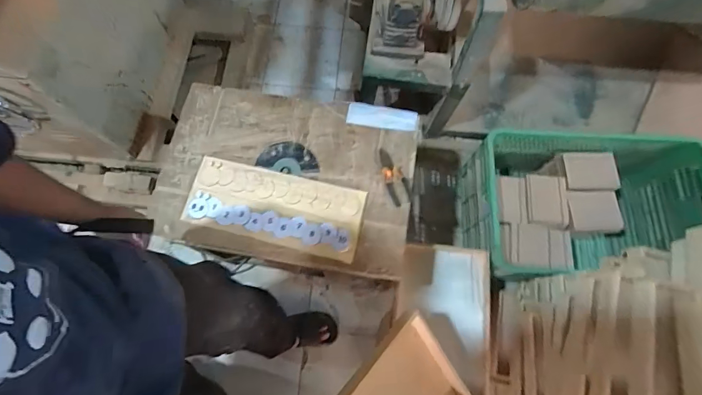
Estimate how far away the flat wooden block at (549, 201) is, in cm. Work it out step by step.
Edges: (548, 175), (548, 226)
True span ≈ 14.8 cm
Span in the image = 226 - 175 = 51 px
Focal length ≈ 380 px
Depth = focal length · true span / span in the image = 380 · 14.8 / 51 = 110.3 cm
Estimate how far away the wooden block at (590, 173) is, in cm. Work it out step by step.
Edges: (564, 171), (618, 171)
True span ≈ 16.2 cm
Span in the image = 618 - 564 = 54 px
Depth = focal length · true span / span in the image = 380 · 16.2 / 54 = 114.0 cm
